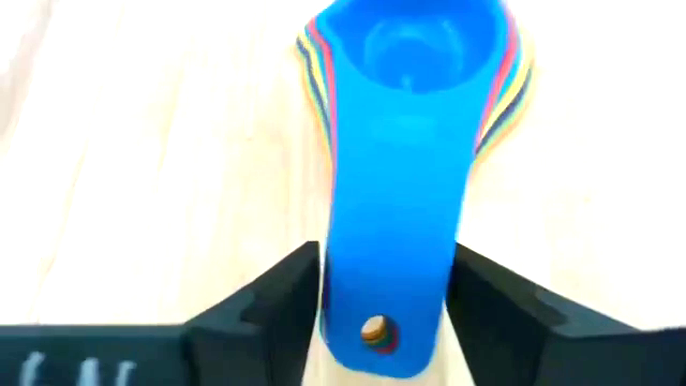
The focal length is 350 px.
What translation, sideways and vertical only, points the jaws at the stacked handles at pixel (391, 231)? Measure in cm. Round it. right by 0 centimetres, up by 2 centimetres
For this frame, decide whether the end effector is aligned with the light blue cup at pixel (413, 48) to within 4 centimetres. no
